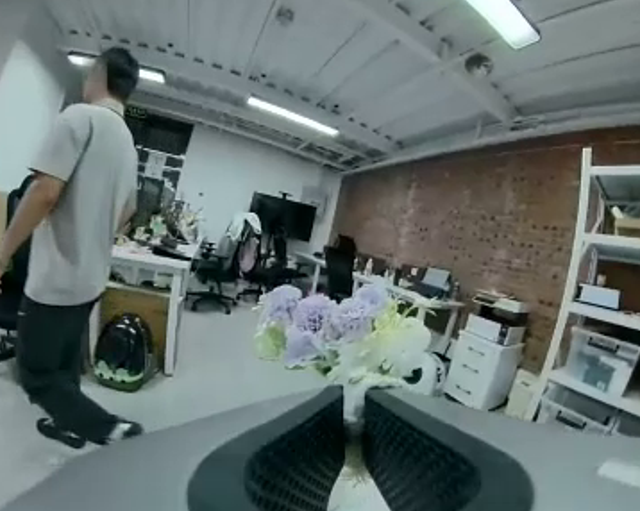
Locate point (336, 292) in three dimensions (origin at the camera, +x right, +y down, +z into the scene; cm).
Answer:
(16.0, 35.2, 256.8)

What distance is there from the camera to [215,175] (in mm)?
4648

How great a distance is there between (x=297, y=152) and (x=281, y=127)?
28.42 inches

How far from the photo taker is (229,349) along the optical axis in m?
2.25

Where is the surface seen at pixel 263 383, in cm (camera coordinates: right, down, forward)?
(-41.6, 91.4, 182.9)

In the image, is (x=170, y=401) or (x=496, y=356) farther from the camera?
(x=496, y=356)

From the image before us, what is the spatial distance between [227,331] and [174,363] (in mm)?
957

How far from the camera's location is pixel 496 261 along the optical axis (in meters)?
2.28

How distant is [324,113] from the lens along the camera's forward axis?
11.682 feet

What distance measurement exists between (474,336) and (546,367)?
634mm

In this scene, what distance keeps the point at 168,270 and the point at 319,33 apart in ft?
7.67

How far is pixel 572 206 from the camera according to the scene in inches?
65.13

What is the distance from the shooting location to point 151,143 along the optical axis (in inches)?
166.05

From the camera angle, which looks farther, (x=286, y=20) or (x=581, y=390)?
(x=286, y=20)

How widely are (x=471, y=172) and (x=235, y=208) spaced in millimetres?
3881

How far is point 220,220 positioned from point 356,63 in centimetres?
345.7

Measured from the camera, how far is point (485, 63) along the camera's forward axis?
1.39 metres

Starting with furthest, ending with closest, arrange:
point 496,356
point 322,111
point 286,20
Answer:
point 322,111 > point 286,20 > point 496,356

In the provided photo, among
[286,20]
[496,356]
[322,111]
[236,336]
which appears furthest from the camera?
[322,111]

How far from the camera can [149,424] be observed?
1.13m

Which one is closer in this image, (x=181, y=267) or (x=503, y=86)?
(x=181, y=267)

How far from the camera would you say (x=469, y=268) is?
254.4 centimetres

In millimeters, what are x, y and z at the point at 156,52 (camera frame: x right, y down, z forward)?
(-2049, -2451, 2628)
